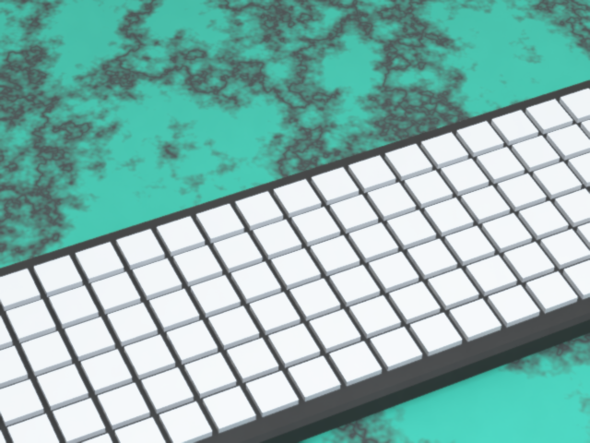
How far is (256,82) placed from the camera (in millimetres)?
833

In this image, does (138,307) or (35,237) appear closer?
(138,307)

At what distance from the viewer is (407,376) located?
0.692m

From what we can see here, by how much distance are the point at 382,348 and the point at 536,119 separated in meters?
0.161

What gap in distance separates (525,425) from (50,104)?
28.4 cm

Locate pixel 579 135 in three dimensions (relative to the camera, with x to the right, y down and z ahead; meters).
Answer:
(0.134, -0.041, 0.789)

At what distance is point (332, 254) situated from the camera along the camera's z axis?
28.86 inches

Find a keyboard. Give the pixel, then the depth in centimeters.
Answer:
(311, 291), 71.8 centimeters

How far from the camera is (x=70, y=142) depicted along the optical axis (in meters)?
0.800

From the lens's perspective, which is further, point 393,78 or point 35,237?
point 393,78

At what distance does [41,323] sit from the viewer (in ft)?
2.302

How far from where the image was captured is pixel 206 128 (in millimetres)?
809

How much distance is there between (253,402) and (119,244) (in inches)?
4.02

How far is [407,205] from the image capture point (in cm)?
75.5

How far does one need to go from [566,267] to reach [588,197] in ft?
0.140

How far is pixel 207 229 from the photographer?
2.431ft

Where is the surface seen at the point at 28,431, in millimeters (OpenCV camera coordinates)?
(-105, 83, 664)

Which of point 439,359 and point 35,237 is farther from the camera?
point 35,237
